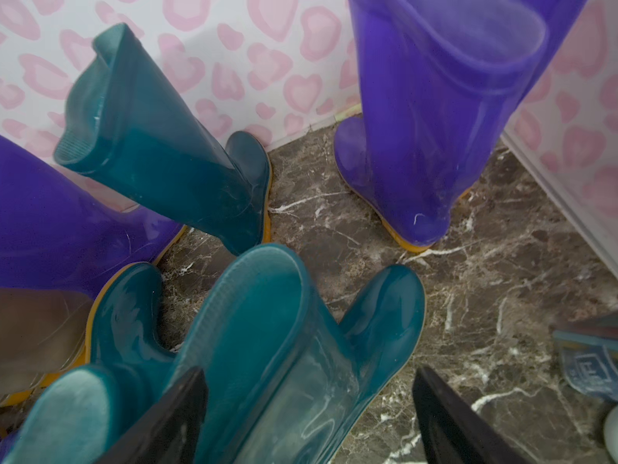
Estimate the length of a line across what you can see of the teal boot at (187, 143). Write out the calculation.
Physical size: about 27.8 cm
Edge pixels: (73, 84), (269, 185)
Size in the image = sqrt((269 - 73)^2 + (185 - 84)^2) = 220 px
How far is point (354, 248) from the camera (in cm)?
39.0
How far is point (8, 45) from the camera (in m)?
0.338
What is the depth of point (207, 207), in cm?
30.0
